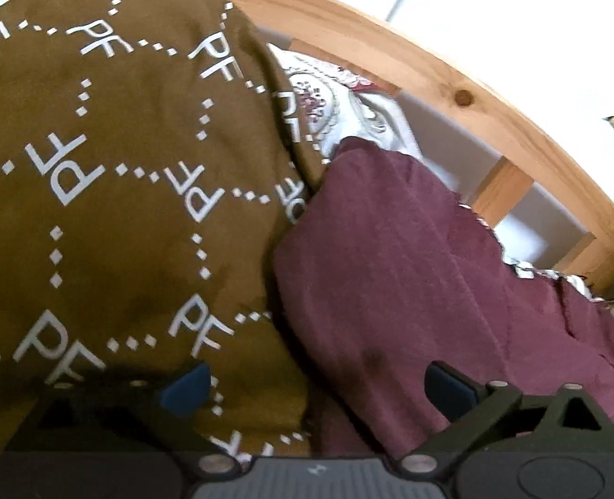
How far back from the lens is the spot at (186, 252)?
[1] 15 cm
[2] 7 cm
[1]
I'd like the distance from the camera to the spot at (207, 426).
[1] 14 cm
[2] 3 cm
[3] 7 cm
[1]
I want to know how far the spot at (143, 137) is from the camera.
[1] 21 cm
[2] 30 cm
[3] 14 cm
[3]
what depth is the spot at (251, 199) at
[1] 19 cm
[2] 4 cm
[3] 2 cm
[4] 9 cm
[1]
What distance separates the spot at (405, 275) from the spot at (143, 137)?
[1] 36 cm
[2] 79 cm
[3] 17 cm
[3]
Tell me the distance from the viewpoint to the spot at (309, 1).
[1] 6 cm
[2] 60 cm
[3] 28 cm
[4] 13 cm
[3]
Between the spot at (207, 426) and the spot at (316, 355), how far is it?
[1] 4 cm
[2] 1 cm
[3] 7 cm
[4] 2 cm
[3]
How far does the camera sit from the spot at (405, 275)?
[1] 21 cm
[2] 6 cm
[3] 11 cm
[1]
